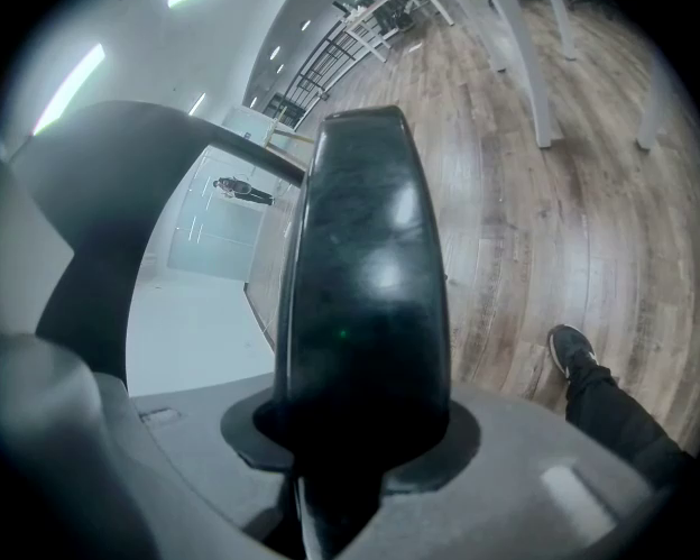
(1) Tell me how far into the scene the spot at (217, 326) sits, measured from the camera.
Solution: I'd estimate 6.0 ft.
(2) Measured from the camera, is the spot at (221, 286) farther than the spot at (479, 204)? Yes or no?
Solution: Yes
(3) How much more remote from the camera is the spot at (272, 255) than the spot at (499, 322)?
Solution: Close to 7.5 ft.
(4) Less than 3.2 ft between the lens and the spot at (264, 327)? Yes or no?
Solution: No
(5) Camera distance of the spot at (454, 313)?
Solution: I'd say 1.8 ft.
(6) I need the actual distance from the spot at (499, 322) to the spot at (272, 255), not the on-screen one.
Solution: Roughly 9.8 ft.
